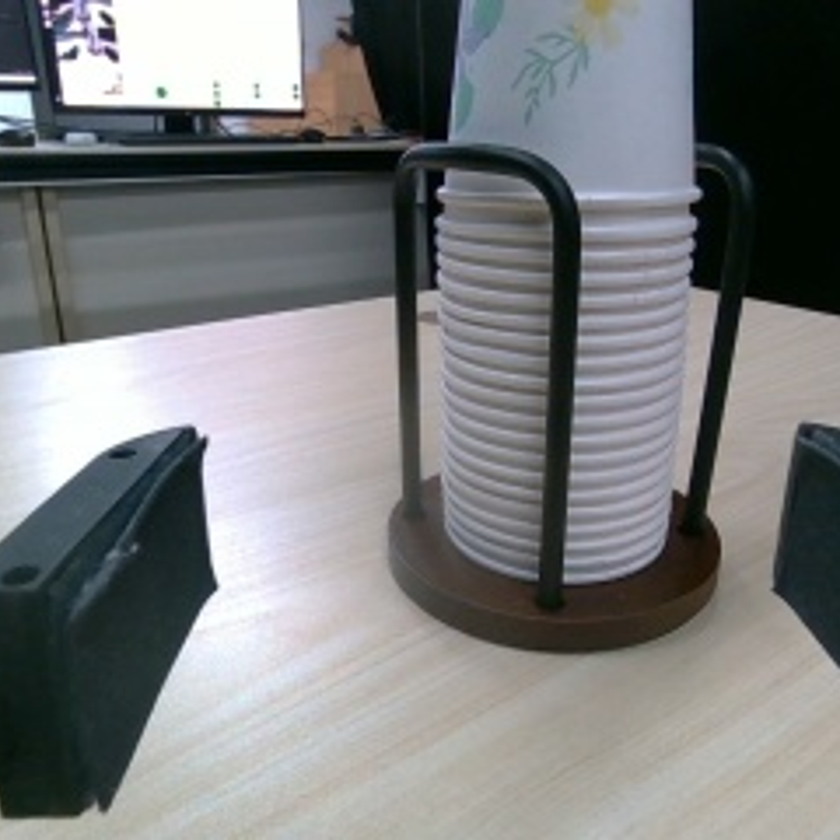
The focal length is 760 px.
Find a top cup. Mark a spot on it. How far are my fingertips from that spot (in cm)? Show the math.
Where the fingertips would meet: at (485, 470), depth ≈ 11.4 cm
Top cup: at (572, 92), depth ≈ 17.8 cm
Ahead = object depth - fingertip depth = 17.8 - 11.4 = 6.4 cm
Right of the fingertips ≈ 2.6 cm
Down from the fingertips ≈ -8.4 cm
Total distance = sqrt(ahead^2 + right^2 + down^2) = sqrt(6.4^2 + 2.6^2 + (-8.4)^2) = 10.9 cm
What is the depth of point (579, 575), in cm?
21.7
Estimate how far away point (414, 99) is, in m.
2.01
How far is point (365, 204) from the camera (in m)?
1.80
